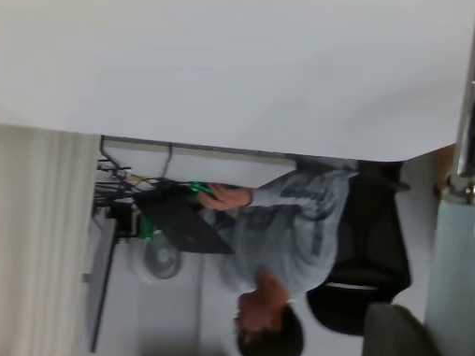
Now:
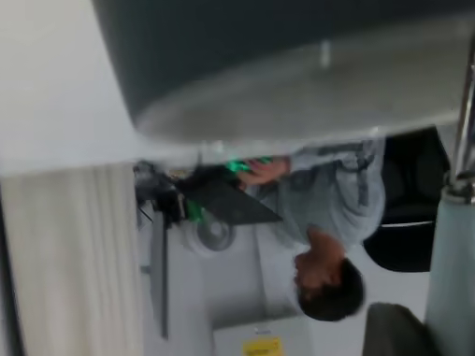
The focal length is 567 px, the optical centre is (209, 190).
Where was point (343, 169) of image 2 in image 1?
[302, 216]
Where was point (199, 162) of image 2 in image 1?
[164, 174]
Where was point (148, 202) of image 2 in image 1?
[102, 209]
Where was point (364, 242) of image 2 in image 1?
[308, 294]
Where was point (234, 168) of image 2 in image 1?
[197, 189]
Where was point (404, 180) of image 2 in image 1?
[357, 241]
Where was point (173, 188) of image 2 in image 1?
[130, 200]
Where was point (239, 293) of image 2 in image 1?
[174, 328]
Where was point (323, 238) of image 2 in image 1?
[270, 281]
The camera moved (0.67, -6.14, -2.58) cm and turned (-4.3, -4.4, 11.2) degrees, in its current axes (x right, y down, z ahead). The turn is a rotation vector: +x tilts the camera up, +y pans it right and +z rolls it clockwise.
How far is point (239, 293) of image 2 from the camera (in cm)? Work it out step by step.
Same point in image 1: (174, 328)
Lens distortion: small
Corrected for the turn = (174, 328) rotated by (4.3, 4.4, -11.2) degrees = (240, 284)
Parallax in y = 284 - 293 = -9 px, too small to triangulate
Estimated depth ≈ 304.8 cm
